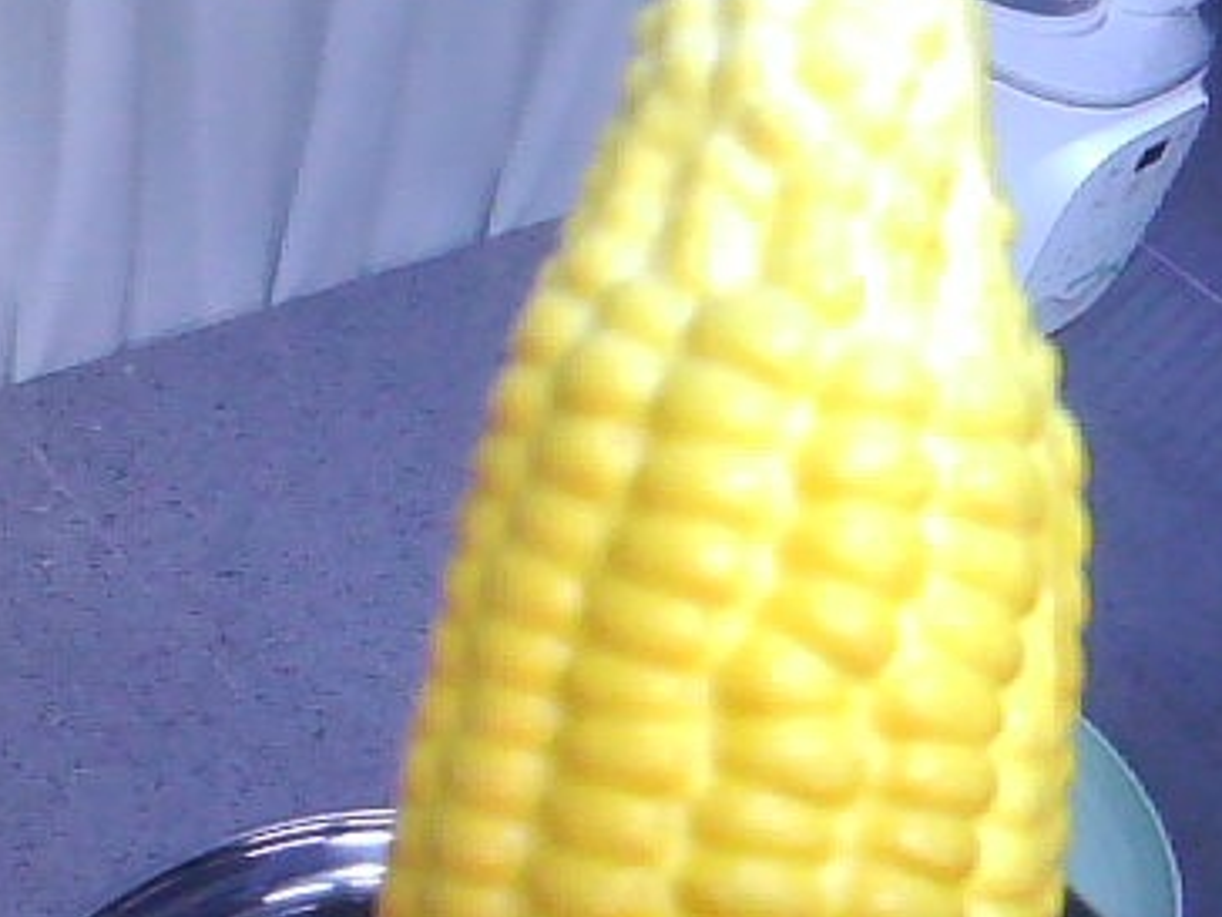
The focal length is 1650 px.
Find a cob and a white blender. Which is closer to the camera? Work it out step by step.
Cob: pixel (723, 901), depth ≈ 8.8 cm
White blender: pixel (1126, 89), depth ≈ 81.8 cm
Depths: 8.8 < 81.8
Closer to the camera: cob
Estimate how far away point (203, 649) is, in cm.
62.1
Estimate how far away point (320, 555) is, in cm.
66.5
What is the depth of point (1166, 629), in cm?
80.6
